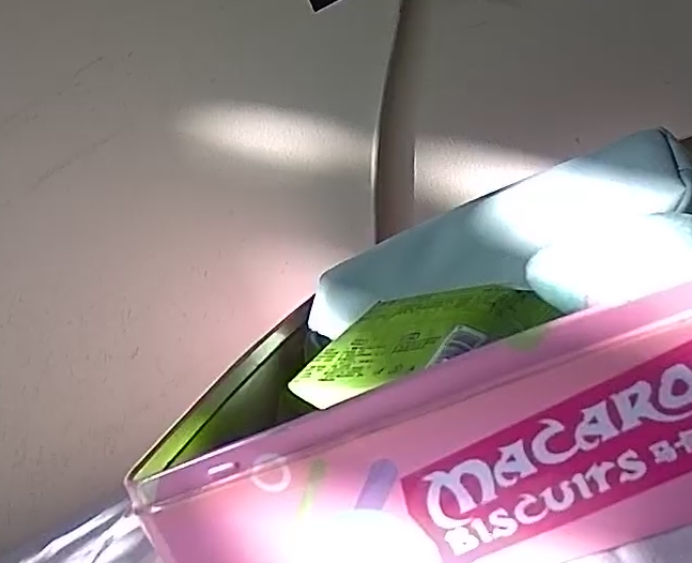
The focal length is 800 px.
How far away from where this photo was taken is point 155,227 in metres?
0.566

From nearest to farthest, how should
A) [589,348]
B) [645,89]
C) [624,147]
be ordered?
[589,348] → [624,147] → [645,89]

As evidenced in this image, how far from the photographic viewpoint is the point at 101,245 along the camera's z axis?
1.865 feet

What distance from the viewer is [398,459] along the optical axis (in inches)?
8.64

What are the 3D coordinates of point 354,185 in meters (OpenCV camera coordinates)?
(0.005, -0.068, 0.560)

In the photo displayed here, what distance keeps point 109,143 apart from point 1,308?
5.89 inches

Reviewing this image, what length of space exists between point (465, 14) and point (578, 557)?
16.68 inches

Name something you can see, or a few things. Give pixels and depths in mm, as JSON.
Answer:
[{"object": "green carton", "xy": [408, 348], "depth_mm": 328}, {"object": "pale blue soft pouch", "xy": [503, 219], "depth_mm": 399}]

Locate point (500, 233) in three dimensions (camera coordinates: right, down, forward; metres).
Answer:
(0.076, -0.025, 0.395)

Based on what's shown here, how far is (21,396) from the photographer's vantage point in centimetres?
58.7

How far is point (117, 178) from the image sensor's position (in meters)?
0.560

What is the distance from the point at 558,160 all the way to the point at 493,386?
0.384 m

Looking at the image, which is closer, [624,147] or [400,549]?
[400,549]

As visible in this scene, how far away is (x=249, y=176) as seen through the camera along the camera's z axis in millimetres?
560

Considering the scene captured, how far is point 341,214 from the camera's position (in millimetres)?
564

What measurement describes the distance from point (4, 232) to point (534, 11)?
0.414m

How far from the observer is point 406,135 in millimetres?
555

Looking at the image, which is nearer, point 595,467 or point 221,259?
point 595,467
